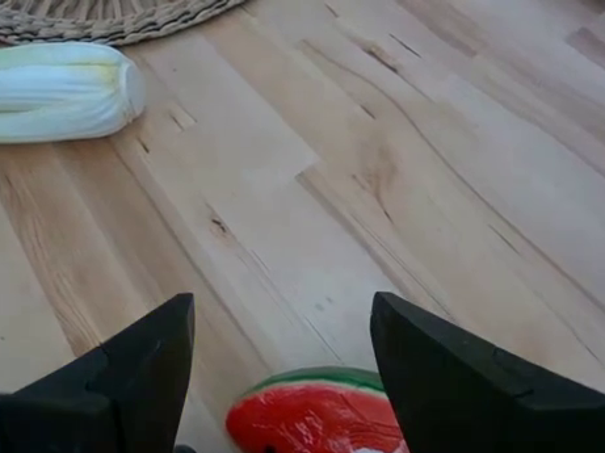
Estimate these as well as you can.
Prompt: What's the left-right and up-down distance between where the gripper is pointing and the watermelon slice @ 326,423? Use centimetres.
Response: You'd go 2.1 centimetres right and 7.4 centimetres down.

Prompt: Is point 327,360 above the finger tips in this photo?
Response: No.

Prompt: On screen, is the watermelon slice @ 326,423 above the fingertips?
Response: No.

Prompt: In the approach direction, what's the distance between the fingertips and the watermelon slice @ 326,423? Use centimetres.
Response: Something like 3.7 centimetres.

